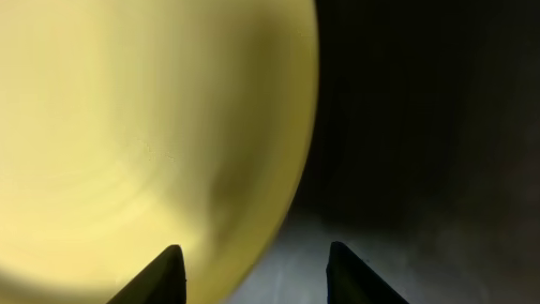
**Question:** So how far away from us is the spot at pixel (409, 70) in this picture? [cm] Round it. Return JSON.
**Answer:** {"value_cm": 10}

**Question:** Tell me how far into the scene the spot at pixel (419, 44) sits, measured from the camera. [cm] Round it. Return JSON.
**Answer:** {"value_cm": 10}

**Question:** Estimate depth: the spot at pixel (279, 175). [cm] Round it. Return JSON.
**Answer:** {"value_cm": 10}

